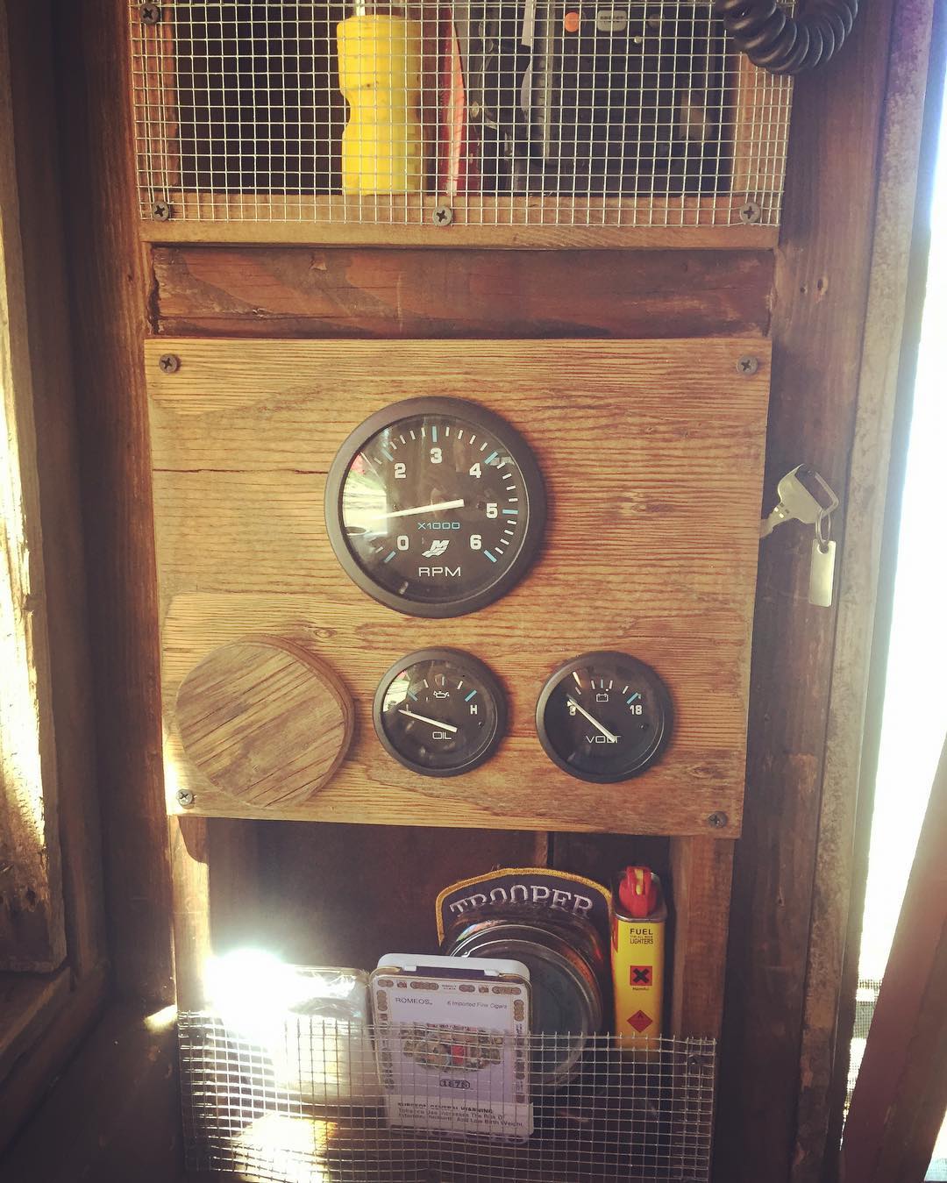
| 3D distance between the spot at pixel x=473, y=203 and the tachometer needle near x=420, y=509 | 13.2 cm |
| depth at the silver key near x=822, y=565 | 52.2 cm |
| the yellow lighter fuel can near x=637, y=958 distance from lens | 56.0 cm |
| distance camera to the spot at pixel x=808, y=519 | 51.8 cm |
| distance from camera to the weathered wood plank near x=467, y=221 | 49.6 cm |
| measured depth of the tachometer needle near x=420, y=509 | 51.1 cm |
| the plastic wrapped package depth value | 55.3 cm |
